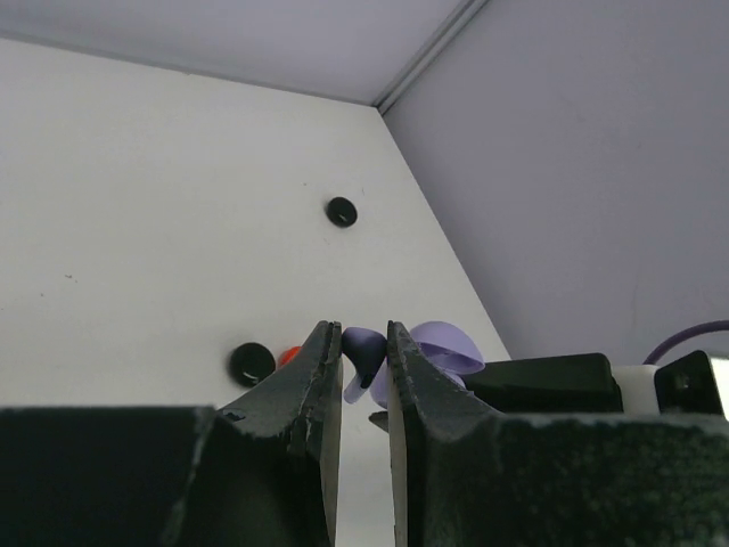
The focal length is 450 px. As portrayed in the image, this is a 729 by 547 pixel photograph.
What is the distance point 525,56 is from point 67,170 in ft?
2.251

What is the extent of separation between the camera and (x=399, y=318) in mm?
654

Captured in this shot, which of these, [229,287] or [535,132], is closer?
[229,287]

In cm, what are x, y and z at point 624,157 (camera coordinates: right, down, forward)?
(38.7, -17.9, 65.9)

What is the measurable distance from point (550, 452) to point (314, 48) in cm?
79.2

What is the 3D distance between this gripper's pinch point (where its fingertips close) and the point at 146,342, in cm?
34.5

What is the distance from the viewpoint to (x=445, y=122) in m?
0.851

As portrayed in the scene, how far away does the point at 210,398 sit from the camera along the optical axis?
433 millimetres

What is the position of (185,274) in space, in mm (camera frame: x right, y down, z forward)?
(-193, -4, 478)

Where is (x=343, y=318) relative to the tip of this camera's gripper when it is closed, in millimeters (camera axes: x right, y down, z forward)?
(-28, 35, 438)

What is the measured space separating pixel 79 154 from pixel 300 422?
1.687ft

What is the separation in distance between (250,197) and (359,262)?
18.0 centimetres

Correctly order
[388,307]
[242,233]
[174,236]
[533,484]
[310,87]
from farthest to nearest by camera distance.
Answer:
[310,87]
[388,307]
[242,233]
[174,236]
[533,484]

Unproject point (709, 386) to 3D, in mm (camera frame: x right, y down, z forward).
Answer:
(160, 51, 205)

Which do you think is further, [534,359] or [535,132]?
[535,132]

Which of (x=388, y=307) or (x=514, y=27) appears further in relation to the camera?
(x=514, y=27)

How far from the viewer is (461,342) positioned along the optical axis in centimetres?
21.1

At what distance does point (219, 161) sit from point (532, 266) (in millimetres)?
537

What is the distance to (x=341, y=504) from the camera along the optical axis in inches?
18.35

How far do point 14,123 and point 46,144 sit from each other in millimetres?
32

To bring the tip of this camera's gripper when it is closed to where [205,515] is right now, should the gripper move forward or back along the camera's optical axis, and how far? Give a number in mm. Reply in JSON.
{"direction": "back", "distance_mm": 111}

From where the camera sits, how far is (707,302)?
61.5 cm

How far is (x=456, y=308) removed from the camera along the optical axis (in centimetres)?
75.5

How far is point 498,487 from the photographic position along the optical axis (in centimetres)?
3.6

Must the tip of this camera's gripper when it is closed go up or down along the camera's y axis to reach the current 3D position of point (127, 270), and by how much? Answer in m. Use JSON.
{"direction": "up", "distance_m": 0.025}

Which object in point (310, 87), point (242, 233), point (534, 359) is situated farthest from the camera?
point (310, 87)

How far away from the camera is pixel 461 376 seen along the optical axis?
0.236 m
